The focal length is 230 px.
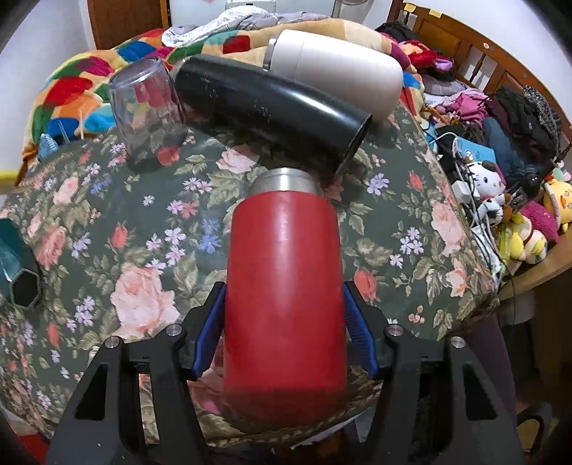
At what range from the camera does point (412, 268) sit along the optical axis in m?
0.159

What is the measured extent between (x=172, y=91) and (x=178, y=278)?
0.549 ft

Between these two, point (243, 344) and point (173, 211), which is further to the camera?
point (173, 211)

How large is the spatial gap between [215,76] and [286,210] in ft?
0.502

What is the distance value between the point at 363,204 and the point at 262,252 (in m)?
0.115

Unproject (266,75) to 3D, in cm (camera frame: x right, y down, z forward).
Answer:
(-1.6, -12.9, 15.3)

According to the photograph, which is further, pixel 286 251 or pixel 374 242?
pixel 374 242

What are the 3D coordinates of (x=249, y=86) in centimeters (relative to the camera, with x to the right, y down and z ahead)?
(-3.0, -11.8, 15.2)

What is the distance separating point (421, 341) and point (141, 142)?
247 millimetres

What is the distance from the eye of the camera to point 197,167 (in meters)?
0.180

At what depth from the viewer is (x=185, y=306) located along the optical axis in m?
0.134

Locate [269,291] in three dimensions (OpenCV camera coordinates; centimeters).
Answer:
(-0.7, 2.4, 8.9)

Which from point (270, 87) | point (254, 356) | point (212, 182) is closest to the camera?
point (254, 356)

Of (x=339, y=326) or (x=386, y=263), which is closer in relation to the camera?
(x=339, y=326)

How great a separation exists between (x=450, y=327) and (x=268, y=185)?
0.185 meters

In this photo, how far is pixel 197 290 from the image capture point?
13.9cm

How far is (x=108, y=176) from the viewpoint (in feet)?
0.558

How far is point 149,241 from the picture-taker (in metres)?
0.149

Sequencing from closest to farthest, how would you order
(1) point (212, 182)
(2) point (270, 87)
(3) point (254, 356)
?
(3) point (254, 356)
(2) point (270, 87)
(1) point (212, 182)

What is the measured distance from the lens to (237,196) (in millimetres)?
171

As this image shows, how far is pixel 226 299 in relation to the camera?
0.103 meters

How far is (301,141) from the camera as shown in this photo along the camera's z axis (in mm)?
152

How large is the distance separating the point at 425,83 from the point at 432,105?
110mm
